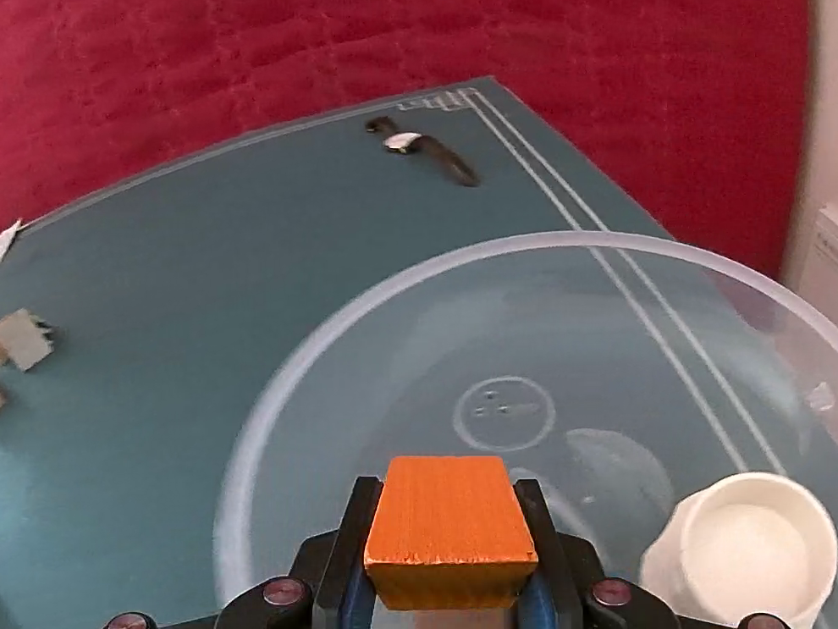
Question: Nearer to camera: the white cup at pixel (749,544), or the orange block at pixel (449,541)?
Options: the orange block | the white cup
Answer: the orange block

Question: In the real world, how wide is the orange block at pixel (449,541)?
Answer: 3cm

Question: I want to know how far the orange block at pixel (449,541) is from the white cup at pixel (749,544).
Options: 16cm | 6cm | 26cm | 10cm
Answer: 10cm

